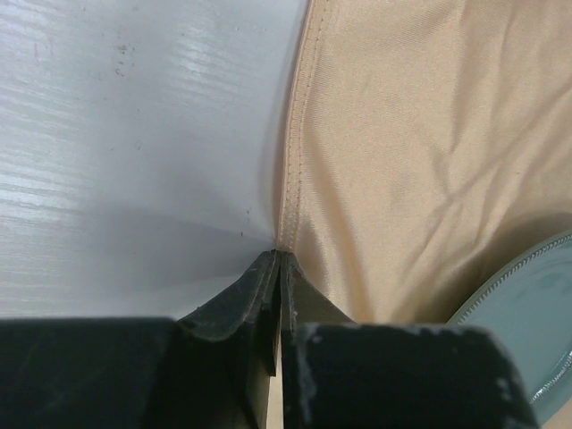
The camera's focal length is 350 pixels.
- Quick one: lateral offset from the jaws to the grey-green plate at pixel x=523, y=304, in cm? Write numbers in words.
- seventeen centimetres right
- How far are the fingers' ends from the cloth at pixel x=427, y=152, in cm? Write numbers in words.
- eight centimetres
- Would the hand remain short of the grey-green plate at pixel x=523, y=304 following a 4 centimetres forward move along its axis?
- no
